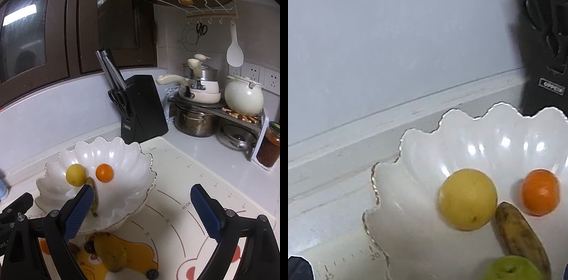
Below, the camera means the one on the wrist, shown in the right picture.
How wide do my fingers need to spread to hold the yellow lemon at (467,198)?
Close to 5.5cm.
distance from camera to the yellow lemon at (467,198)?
Estimated at 28.1cm.
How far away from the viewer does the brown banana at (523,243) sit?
The depth is 26.3cm.
